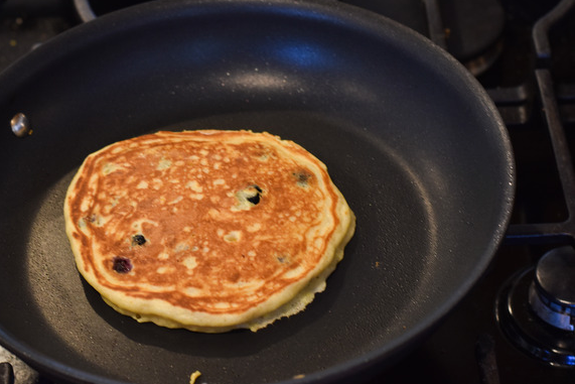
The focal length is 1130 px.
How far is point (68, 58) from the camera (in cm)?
60.1
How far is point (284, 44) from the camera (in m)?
0.616
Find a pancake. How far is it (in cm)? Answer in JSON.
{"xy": [205, 227], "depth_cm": 54.7}
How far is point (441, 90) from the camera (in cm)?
56.6
